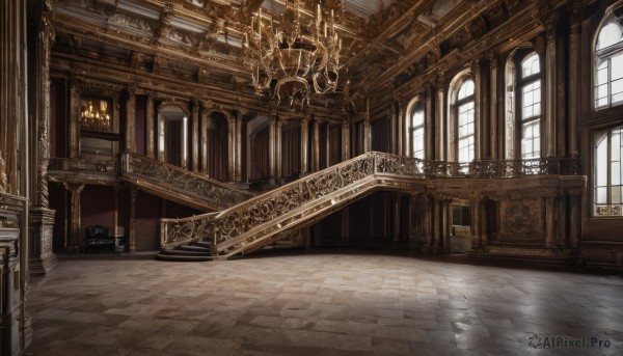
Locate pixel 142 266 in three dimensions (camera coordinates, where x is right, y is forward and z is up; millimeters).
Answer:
(-3901, 7902, -2040)

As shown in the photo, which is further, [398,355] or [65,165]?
[65,165]

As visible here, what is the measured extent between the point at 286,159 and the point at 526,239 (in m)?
11.1

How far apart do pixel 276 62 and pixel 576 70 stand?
7.06 metres

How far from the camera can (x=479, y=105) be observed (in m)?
10.3

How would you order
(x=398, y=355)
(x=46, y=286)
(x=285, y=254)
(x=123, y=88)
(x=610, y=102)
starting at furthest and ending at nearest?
(x=123, y=88)
(x=285, y=254)
(x=610, y=102)
(x=46, y=286)
(x=398, y=355)

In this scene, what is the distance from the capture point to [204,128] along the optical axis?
44.8 feet

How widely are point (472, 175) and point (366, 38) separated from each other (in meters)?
5.67

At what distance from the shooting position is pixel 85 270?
292 inches

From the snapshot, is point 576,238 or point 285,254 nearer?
point 576,238

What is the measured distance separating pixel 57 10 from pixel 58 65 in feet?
6.62

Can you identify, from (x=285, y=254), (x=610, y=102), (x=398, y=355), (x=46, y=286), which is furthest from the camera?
(x=285, y=254)

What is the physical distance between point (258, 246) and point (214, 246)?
110 centimetres

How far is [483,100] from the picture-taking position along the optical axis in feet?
33.7

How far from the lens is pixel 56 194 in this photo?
442 inches

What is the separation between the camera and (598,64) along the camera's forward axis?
7.95m

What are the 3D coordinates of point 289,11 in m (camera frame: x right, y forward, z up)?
(-0.46, 6.97, 3.39)

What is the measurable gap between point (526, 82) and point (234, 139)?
411 inches

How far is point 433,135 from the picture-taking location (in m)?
12.0

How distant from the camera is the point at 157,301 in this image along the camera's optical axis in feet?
14.9

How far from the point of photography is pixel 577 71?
8.06m

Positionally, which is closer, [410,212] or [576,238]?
[576,238]

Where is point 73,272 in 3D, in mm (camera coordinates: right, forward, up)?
(-4951, 7102, -1963)
